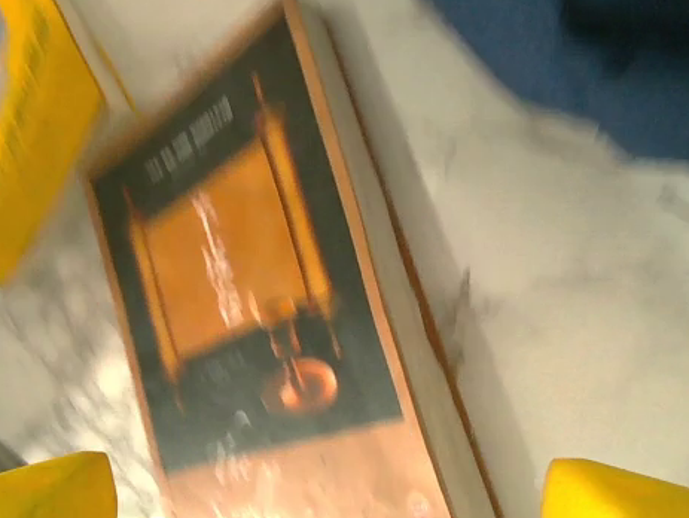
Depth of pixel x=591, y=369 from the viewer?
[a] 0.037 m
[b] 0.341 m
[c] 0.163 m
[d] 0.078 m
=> c
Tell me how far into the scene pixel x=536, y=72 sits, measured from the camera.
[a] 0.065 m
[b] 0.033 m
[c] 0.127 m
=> c
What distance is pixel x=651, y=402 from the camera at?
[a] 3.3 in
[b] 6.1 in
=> b
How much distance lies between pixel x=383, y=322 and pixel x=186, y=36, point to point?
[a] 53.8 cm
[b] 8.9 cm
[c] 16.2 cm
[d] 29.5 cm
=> c
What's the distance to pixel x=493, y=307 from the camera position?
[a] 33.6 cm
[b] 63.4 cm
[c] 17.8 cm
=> c
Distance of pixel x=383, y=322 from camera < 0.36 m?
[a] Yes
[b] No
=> a
